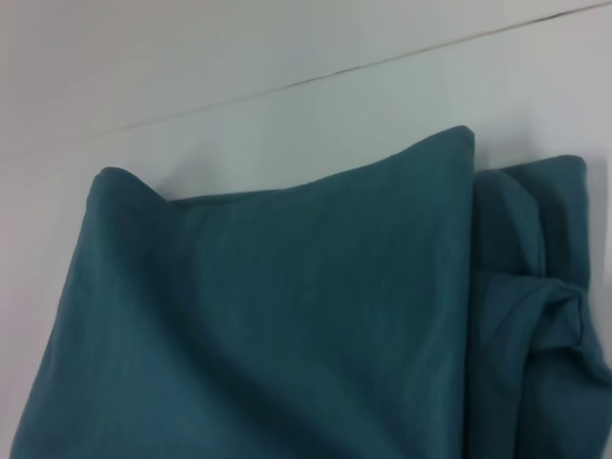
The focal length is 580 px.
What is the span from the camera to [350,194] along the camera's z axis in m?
0.274

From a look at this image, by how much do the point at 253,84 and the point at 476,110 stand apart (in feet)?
0.502

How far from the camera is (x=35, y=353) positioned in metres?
0.366

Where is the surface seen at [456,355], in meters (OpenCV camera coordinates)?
(0.054, 0.046, 0.217)

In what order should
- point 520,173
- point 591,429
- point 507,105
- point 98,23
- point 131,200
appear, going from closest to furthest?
point 591,429 → point 520,173 → point 507,105 → point 131,200 → point 98,23

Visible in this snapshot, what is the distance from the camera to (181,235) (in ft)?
1.058

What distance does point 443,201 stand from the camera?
0.239m

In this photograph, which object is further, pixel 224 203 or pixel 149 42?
pixel 149 42

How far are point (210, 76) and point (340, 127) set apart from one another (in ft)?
0.414

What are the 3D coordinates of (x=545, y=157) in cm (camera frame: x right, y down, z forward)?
(10.1, -3.2, 25.3)

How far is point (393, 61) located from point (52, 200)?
27.1 centimetres

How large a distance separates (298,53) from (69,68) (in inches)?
9.72

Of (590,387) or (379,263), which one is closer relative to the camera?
(590,387)

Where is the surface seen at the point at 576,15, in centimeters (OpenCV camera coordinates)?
(12.4, -10.1, 27.4)

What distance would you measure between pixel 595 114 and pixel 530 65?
4.3 centimetres

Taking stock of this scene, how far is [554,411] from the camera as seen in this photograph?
210 mm

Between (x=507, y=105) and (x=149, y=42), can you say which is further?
(x=149, y=42)

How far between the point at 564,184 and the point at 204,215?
18.6 centimetres

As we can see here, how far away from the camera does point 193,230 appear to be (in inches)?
12.65

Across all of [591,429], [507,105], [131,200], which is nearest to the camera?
[591,429]

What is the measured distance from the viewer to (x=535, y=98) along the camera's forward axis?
10.51 inches

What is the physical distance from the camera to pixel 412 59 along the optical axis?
1.030 ft

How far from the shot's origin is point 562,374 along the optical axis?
0.214m
